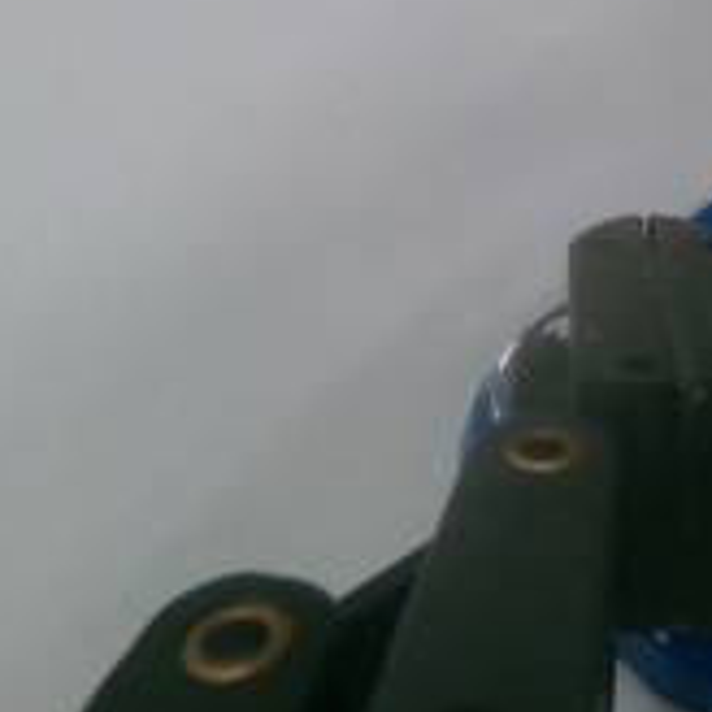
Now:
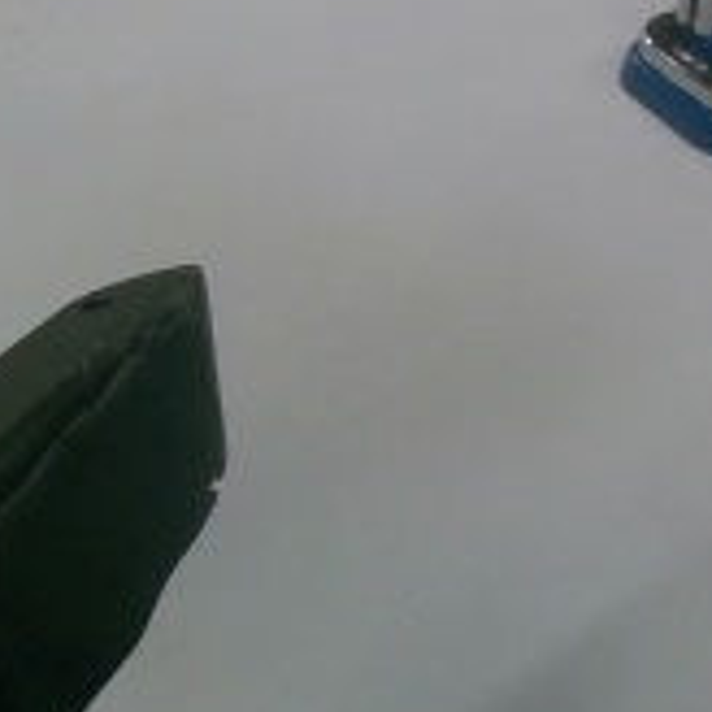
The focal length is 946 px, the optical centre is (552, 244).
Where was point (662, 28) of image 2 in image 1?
[541, 390]
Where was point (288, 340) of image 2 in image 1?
out of view
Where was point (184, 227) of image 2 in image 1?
out of view
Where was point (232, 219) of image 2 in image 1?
out of view
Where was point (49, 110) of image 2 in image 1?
out of view
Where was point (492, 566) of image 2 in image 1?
out of view
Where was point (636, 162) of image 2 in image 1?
out of view
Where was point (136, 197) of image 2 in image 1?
out of view
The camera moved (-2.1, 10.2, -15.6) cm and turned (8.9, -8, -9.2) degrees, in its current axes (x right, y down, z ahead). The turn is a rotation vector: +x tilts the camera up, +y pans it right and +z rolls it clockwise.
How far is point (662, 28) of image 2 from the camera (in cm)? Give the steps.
Match in image 1: (541, 390)
Lens distortion: small
Corrected for the turn = (541, 390) rotated by (-8.9, 8, 9.2) degrees = (639, 554)
Shift in y = 554 - 28 = 526 px
Pixels from centre = 554 - 244 = 310 px
Depth = (focal length × move down - pixels from centre × move ahead) / shift = (946 × 10.2 - 310 × (-15.6)) / 526 = (9649.2 - (-4836)) / 526 = 14485.2 / 526 = 27.5 cm
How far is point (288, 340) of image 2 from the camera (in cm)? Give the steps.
Match in image 1: out of view, so can't triangulate
Depth by eye ≈ 20.4 cm
